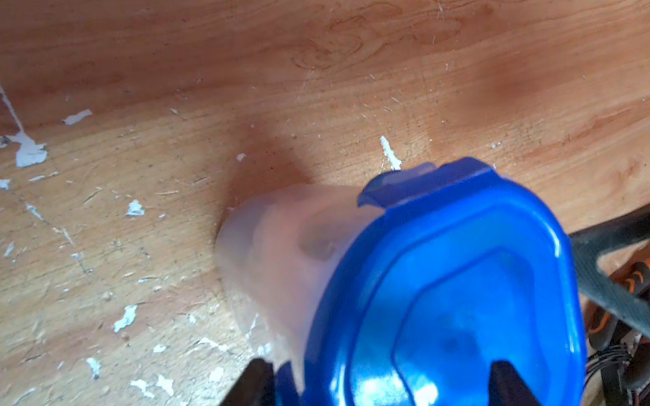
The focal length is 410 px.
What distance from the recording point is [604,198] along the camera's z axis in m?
0.349

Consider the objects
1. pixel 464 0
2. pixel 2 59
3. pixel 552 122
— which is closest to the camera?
pixel 2 59

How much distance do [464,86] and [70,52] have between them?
8.77 inches

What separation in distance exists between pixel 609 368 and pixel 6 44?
45.5 centimetres

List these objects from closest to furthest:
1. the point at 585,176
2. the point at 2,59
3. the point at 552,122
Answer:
the point at 2,59 < the point at 552,122 < the point at 585,176

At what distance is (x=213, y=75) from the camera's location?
0.208m

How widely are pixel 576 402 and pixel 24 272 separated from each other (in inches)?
8.02

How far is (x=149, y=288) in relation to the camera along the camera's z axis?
0.673 ft

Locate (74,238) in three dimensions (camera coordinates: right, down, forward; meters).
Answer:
(-0.102, 0.012, 0.192)

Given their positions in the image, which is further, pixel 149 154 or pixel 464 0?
pixel 464 0

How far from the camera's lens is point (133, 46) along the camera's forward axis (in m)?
0.193

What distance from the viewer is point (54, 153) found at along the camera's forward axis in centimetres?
18.6

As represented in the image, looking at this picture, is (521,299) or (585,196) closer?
(521,299)

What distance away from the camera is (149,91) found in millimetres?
197

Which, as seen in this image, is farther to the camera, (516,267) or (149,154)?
(149,154)

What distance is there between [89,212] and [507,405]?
178 millimetres

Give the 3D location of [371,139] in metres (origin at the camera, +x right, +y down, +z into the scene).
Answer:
(0.030, -0.037, 0.246)

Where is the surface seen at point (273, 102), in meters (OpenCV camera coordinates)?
(-0.026, -0.051, 0.220)

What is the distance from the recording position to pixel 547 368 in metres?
0.113

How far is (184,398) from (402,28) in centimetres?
22.2

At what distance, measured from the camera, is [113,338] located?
0.660 ft

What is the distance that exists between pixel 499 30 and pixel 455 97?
69mm

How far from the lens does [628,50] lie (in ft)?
1.173
